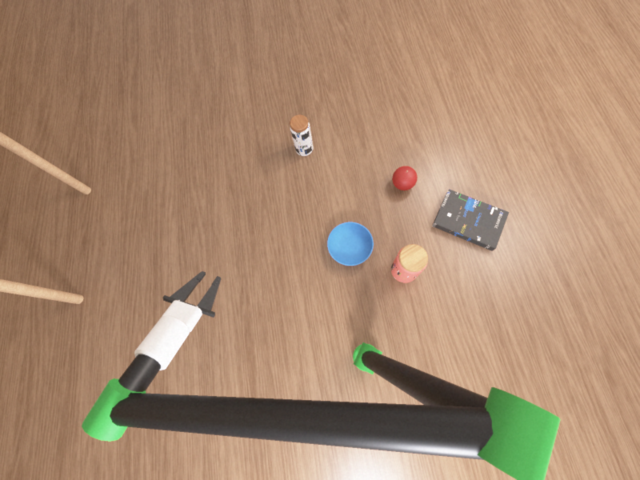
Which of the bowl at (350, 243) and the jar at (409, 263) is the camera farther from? the bowl
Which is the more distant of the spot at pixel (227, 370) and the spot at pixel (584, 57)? the spot at pixel (584, 57)
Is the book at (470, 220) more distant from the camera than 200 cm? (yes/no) No
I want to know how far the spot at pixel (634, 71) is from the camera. 108.3 cm.
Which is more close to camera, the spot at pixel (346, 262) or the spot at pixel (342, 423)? The spot at pixel (342, 423), I think.
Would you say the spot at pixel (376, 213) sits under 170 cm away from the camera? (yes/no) Yes
